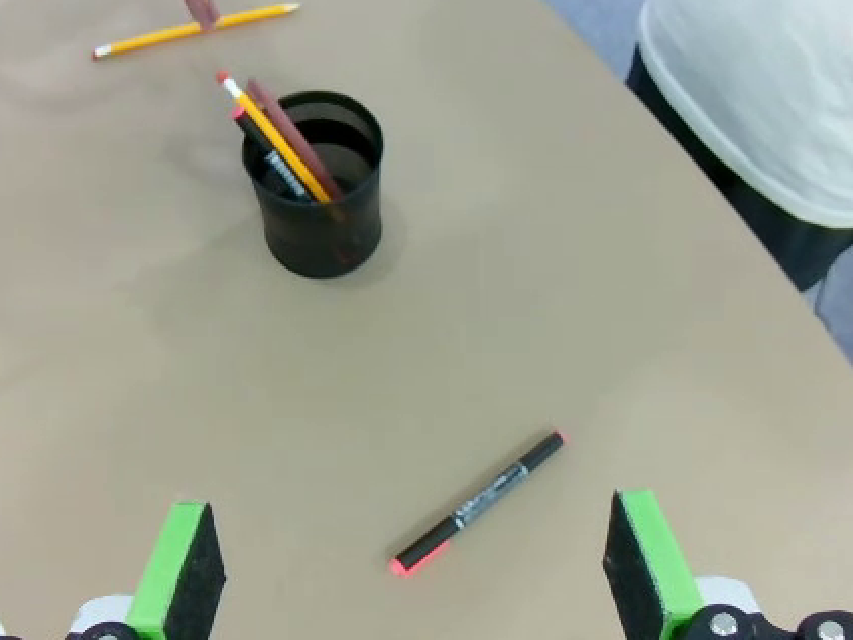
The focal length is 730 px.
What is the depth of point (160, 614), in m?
0.101
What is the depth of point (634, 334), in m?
0.483
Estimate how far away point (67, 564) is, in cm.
41.1
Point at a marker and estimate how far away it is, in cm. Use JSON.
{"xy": [434, 540], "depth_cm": 42.0}
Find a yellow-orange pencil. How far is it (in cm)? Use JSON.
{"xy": [170, 35], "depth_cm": 57.0}
